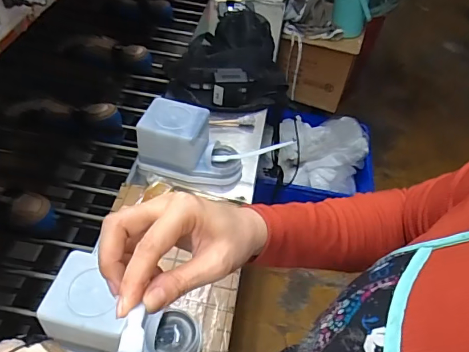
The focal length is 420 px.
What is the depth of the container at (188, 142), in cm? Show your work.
Opposite edges: (138, 162), (241, 162)
Actual size: about 19.4 cm
Size in pixels = 241 - 138 = 103 px
Depth = focal length * actual size / size in pixels = 420 * 19.4 / 103 = 79.1 cm
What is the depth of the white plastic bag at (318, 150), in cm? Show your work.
Opposite edges: (279, 153), (368, 153)
Actual size: about 33.6 cm
Size in pixels = 368 - 279 = 89 px
Depth = focal length * actual size / size in pixels = 420 * 33.6 / 89 = 158.6 cm
